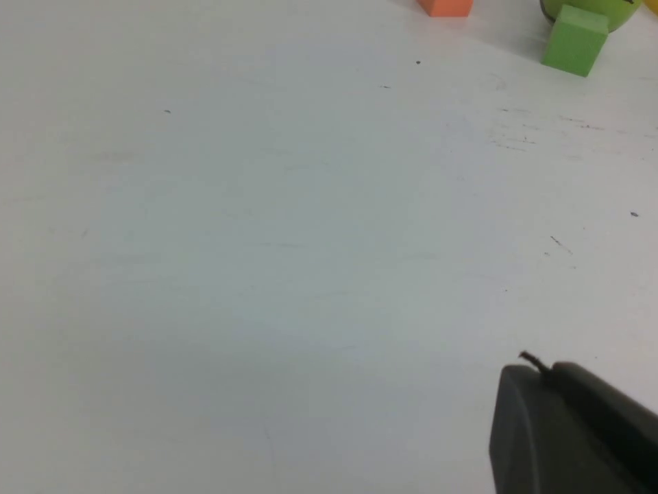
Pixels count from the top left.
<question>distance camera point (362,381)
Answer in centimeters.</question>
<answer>24.5 cm</answer>
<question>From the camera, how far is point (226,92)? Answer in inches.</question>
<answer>15.0 in</answer>
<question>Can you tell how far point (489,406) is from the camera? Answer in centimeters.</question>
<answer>24.6 cm</answer>
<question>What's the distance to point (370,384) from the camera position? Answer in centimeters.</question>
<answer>24.5 cm</answer>
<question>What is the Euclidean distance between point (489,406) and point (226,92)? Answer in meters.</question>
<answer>0.244 m</answer>
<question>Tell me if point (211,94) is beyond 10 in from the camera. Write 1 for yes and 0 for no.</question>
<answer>1</answer>
